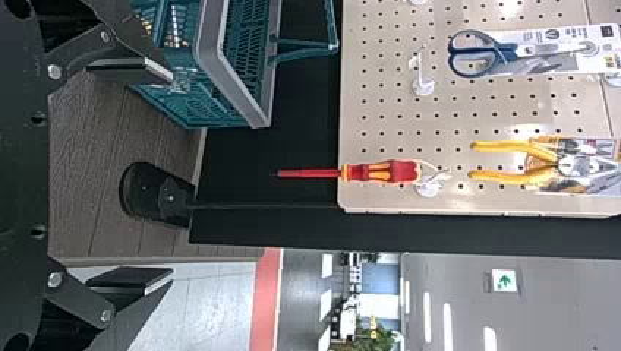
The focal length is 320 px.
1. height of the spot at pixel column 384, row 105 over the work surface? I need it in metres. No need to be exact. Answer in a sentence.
The spot at pixel column 384, row 105 is 0.34 metres above the work surface.
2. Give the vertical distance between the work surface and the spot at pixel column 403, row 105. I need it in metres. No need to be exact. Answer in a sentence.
Relative to the work surface, the height of the spot at pixel column 403, row 105 is 0.38 metres.
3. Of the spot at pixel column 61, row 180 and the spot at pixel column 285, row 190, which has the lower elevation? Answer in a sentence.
Of the spot at pixel column 61, row 180 and the spot at pixel column 285, row 190, the spot at pixel column 61, row 180 is lower.
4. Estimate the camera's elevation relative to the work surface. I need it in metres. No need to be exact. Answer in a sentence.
The camera is 0.38 metres above the work surface.
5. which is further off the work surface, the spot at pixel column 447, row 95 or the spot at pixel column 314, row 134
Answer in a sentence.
The one that's higher is the spot at pixel column 447, row 95.
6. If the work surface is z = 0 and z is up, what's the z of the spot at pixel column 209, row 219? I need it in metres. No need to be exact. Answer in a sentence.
Measured up from the work surface, the spot at pixel column 209, row 219 is at 0.04 metres.
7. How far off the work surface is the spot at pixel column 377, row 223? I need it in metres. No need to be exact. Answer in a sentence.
Relative to the work surface, the height of the spot at pixel column 377, row 223 is 0.33 metres.
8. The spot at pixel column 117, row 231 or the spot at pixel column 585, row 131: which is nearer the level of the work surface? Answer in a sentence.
The one that's lower is the spot at pixel column 117, row 231.
